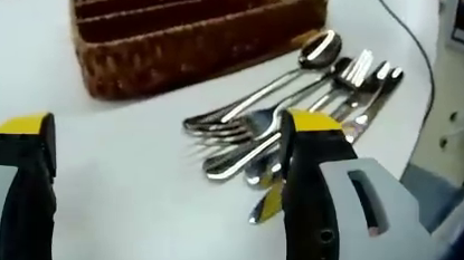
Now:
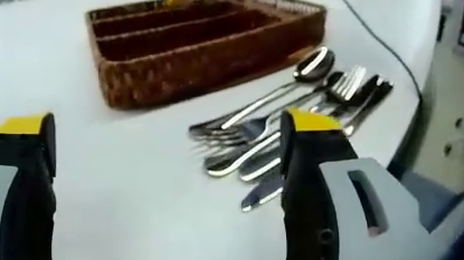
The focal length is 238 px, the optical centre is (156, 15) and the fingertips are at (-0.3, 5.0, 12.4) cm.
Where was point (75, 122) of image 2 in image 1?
[60, 115]
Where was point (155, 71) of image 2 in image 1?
[143, 56]
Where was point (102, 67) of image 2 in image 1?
[80, 50]
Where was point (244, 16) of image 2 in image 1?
out of view
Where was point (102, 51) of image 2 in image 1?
[82, 33]
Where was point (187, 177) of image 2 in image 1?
[182, 179]
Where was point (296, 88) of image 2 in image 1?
[302, 75]
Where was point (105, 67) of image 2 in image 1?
[84, 50]
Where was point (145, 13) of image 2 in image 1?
out of view
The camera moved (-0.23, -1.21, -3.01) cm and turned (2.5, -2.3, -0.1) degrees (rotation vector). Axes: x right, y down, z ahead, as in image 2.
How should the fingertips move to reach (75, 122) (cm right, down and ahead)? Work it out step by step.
Same point in image 1: (60, 115)
Lens distortion: too large to triangulate
Depth by eye ≈ 19.9 cm
Right of the camera ≈ -7.6 cm
Down from the camera ≈ 10.1 cm
Offset = (right, down, depth) - fingertips = (-7.6, 10.1, 19.9) - (-0.3, 5.0, 12.4) = (-7.3, 5.1, 7.5) cm
Would closing now pinch that exact spot? no
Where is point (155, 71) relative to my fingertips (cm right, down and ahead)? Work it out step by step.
Same point in image 1: (143, 56)
Lens distortion: small
Without the rotation = (143, 56) rotated by (-2.5, 2.3, 0.1) degrees = (152, 67)
Shift in y = 67 - 71 = -4 px, too small to triangulate
Depth by eye ≈ 21.9 cm
Right of the camera ≈ 0.0 cm
Down from the camera ≈ 5.3 cm
Offset = (right, down, depth) - fingertips = (0.0, 5.3, 21.9) - (-0.3, 5.0, 12.4) = (0.3, 0.3, 9.5) cm
Would closing now pinch that exact spot? no
